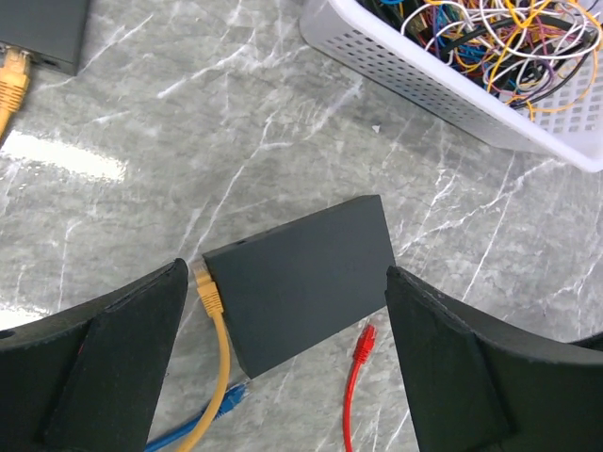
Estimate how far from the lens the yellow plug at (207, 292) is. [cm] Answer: 26.0
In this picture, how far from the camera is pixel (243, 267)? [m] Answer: 0.270
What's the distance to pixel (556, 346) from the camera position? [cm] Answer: 7.5
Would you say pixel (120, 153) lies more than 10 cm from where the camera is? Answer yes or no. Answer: yes
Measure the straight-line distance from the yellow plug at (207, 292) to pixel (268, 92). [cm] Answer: 16.6
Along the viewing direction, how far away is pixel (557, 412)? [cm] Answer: 5.5
